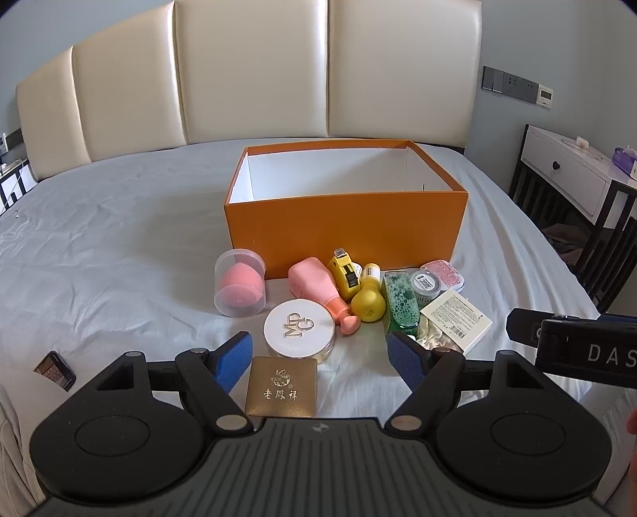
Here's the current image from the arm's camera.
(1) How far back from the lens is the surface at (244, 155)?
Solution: 45.0 centimetres
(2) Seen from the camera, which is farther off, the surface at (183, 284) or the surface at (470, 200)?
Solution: the surface at (470, 200)
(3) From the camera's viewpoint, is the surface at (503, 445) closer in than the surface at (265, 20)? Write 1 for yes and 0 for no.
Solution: 1
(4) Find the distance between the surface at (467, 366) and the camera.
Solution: 9.1 centimetres
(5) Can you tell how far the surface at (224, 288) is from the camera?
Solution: 31.0 centimetres
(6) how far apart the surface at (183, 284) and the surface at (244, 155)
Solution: 22.6 centimetres
